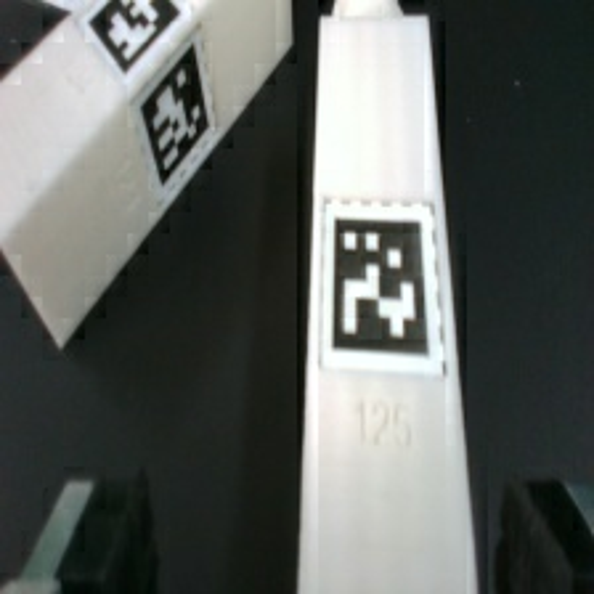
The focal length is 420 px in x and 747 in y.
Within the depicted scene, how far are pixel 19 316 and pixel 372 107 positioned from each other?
111 mm

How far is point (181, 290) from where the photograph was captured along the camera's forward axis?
0.130 meters

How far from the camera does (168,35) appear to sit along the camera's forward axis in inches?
4.84

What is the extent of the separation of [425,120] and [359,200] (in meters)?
0.023

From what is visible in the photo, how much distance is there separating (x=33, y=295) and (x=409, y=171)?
0.328 ft

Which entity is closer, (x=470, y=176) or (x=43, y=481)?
(x=43, y=481)

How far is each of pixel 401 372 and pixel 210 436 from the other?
56 millimetres

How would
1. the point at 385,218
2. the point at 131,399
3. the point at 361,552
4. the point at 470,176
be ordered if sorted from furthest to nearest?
the point at 470,176 → the point at 131,399 → the point at 385,218 → the point at 361,552

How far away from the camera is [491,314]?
0.124m

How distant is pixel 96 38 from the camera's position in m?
0.123

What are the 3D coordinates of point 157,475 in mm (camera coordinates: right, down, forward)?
(-38, 28, 112)

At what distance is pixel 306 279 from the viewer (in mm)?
130

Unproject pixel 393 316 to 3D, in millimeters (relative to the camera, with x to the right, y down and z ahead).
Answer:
(20, 3, 89)

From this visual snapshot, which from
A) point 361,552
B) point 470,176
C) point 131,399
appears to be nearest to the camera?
point 361,552

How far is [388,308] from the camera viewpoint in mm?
90

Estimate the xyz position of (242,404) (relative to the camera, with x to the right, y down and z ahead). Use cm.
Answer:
(-1.6, 1.8, 11.7)

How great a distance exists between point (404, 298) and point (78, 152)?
0.086m

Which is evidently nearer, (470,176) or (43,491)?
(43,491)

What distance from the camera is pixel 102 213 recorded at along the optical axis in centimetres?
12.1

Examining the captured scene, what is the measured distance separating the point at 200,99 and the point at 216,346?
4.7 centimetres

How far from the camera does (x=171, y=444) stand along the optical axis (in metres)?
0.114

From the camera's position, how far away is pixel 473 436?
0.369ft

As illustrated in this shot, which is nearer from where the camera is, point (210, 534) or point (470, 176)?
point (210, 534)
